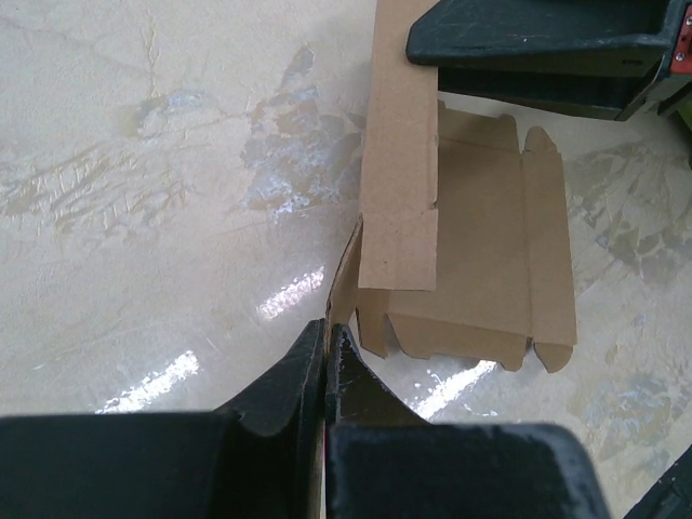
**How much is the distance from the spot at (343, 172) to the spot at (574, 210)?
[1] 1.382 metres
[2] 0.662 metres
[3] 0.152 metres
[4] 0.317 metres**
3

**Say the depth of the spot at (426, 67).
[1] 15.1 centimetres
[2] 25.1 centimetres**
1

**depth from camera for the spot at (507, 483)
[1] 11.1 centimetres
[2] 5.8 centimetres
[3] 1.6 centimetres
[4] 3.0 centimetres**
4

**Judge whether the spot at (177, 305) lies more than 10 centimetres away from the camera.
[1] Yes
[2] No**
1

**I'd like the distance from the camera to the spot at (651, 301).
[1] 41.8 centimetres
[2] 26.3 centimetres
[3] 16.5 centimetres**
2

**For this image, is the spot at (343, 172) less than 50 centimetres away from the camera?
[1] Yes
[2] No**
1

